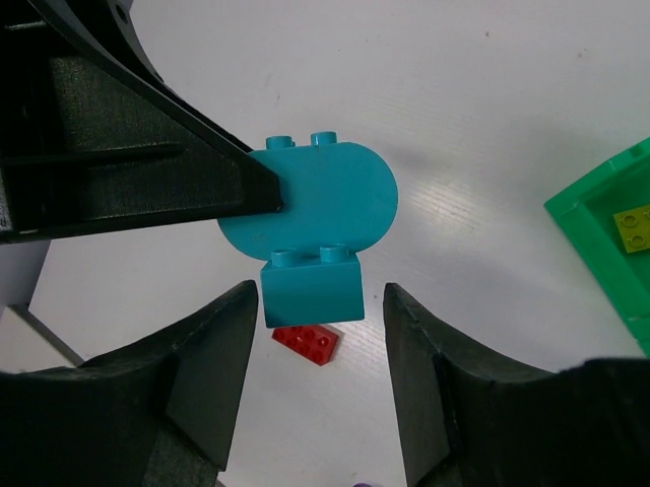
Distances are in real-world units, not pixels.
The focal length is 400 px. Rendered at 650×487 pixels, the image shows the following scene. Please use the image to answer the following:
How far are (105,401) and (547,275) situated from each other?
357 mm

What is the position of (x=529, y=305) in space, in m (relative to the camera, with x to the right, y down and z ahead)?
(0.169, 0.056, 0.343)

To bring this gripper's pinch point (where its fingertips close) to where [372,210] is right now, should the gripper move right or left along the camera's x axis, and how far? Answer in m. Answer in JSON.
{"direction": "right", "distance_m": 0.019}

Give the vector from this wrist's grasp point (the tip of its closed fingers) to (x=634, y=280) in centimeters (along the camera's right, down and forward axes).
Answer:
(21.7, 0.9, 12.9)

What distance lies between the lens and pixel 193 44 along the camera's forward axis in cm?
51.1

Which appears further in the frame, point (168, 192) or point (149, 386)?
point (168, 192)

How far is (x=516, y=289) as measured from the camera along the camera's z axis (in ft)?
1.141

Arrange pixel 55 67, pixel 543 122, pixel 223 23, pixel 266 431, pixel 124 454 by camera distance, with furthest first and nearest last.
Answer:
1. pixel 223 23
2. pixel 266 431
3. pixel 543 122
4. pixel 55 67
5. pixel 124 454

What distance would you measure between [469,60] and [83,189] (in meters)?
0.357

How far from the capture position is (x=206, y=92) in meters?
0.497

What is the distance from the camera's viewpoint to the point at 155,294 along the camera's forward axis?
0.515m

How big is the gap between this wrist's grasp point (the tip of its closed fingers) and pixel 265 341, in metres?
0.318

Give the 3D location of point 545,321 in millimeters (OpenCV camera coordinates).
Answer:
(181, 68, 337)

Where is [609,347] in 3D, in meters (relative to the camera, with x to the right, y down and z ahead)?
(0.223, 0.086, 0.318)

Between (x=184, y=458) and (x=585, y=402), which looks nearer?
(x=585, y=402)

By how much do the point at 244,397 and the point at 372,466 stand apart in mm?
159

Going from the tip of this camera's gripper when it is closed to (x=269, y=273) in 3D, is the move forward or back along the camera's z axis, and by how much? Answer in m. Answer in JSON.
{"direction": "back", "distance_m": 0.021}

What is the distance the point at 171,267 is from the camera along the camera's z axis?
19.94 inches

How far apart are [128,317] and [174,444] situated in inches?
20.66

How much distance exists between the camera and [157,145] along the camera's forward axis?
0.127 meters

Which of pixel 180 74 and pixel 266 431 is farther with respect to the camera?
pixel 180 74

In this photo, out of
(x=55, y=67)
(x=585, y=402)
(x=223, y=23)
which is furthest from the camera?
(x=223, y=23)

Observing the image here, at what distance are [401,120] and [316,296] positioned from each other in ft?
1.016

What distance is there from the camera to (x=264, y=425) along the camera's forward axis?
440mm

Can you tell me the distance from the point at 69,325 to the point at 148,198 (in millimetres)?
575

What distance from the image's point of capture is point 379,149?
1.325 feet

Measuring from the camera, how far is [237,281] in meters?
0.464
